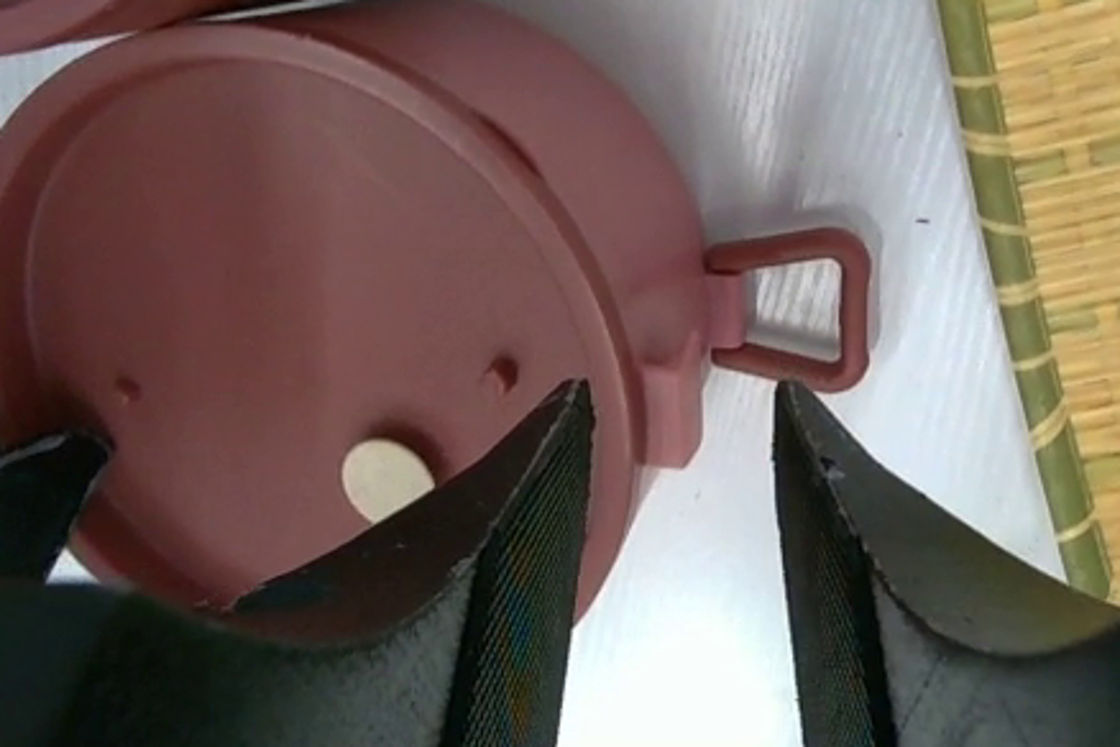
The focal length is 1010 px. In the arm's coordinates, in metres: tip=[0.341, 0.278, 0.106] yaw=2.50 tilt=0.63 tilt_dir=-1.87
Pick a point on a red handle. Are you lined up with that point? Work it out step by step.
Red handle: pixel (737, 259)
Spot straight below the gripper: (769, 244)
Gap right in the image ≈ -0.007 m
Gap up in the image ≈ -0.004 m
Image right, in the arm's axes = (cos(yaw), sin(yaw)) = (cos(2.50), sin(2.50)) = (-0.801, 0.598)
Image up, in the arm's axes = (-sin(yaw), cos(yaw)) = (-0.598, -0.801)
Move = gap right × image right + gap up × image up = -0.007 × (-0.801, 0.598) + (-0.004) × (-0.598, -0.801) = (0.008, -0.001) m
New position = tip + move = (0.341, 0.278) + (0.008, -0.001) = (0.349, 0.277) m
Distance to move = √(0.008² + (-0.001)²) = 0.008 m
Lined up (within 0.02 m)? 0.008 < 0.02, so yes
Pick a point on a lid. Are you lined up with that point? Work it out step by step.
Lid: pixel (254, 259)
Spot straight below the gripper: (769, 244)
Gap right in the image ≈ -0.092 m
Gap up in the image ≈ 0.005 m
Image right, in the arm's axes = (cos(yaw), sin(yaw)) = (cos(2.50), sin(2.50)) = (-0.801, 0.598)
Image up, in the arm's axes = (-sin(yaw), cos(yaw)) = (-0.598, -0.801)
Move = gap right × image right + gap up × image up = -0.092 × (-0.801, 0.598) + 0.005 × (-0.598, -0.801) = (0.071, -0.059) m
New position = tip + move = (0.341, 0.278) + (0.071, -0.059) = (0.412, 0.219) m
Distance to move = √(0.071² + (-0.059)²) = 0.092 m
Lined up (within 0.02 m)? 0.092 ≥ 0.02, so no
